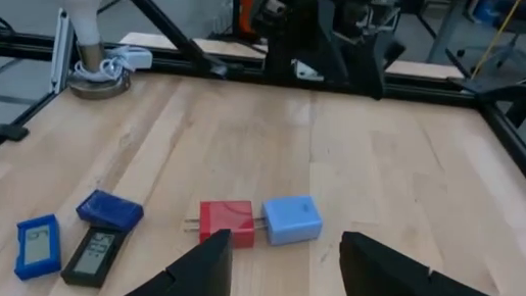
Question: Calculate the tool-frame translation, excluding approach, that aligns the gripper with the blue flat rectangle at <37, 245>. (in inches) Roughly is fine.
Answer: Left by 9 in, then down by 4 in

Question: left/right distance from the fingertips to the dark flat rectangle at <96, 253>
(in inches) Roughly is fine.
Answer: Left by 6 in

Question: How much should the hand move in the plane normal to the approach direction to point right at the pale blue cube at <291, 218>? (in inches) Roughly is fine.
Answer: Right by 1 in, then down by 4 in

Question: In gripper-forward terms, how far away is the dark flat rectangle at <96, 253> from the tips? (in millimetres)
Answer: 176 mm

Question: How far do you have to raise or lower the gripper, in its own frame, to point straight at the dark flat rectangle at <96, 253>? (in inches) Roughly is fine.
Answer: Down by 5 in

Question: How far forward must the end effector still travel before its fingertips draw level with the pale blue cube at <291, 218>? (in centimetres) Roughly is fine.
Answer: 21 cm

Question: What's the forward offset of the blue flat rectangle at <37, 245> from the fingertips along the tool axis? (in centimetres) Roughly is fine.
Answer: 18 cm

